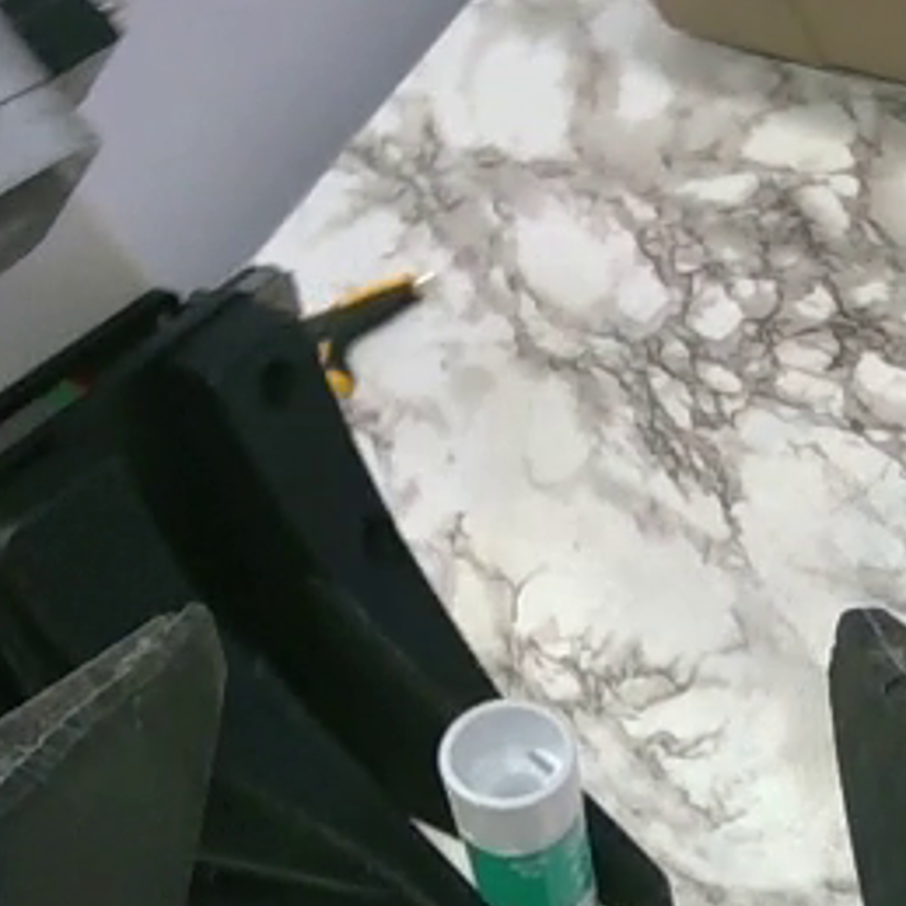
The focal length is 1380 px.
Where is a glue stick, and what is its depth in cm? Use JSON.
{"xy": [505, 753], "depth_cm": 20.4}
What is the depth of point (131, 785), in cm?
12.0
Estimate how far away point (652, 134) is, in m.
0.679
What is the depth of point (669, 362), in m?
0.610
